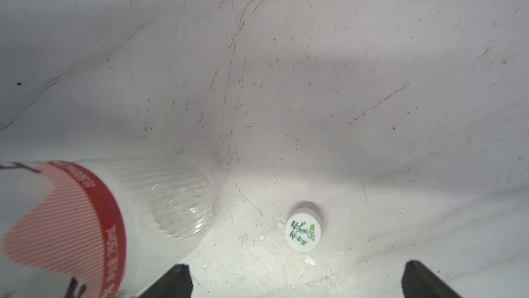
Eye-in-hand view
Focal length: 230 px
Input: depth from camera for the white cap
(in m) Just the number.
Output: 0.177
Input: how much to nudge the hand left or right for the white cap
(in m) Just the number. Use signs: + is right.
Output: 0.006
